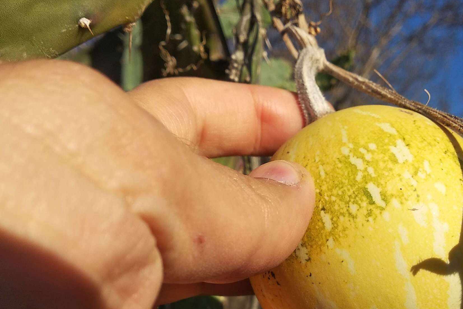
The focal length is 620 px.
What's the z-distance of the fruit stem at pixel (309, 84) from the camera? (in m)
I'd say 0.201 meters.
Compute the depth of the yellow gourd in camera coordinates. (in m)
It's 0.159 meters away.
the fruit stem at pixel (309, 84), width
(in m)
0.007 meters wide.
